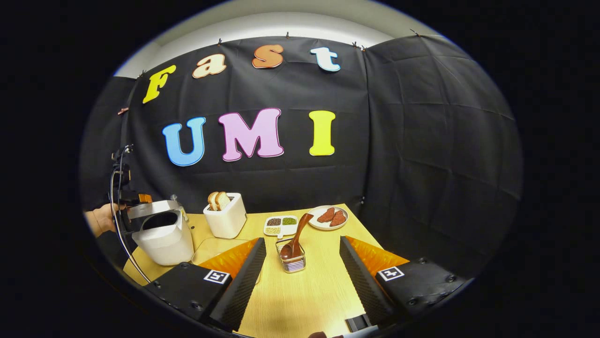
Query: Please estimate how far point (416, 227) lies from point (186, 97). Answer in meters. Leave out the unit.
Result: 1.630
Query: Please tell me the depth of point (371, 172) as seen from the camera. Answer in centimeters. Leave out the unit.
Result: 92.4
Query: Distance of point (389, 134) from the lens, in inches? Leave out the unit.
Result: 29.5
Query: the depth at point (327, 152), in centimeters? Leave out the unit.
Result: 88.4
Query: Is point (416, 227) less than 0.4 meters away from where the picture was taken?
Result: No.
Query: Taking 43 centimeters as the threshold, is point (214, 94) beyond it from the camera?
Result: Yes.
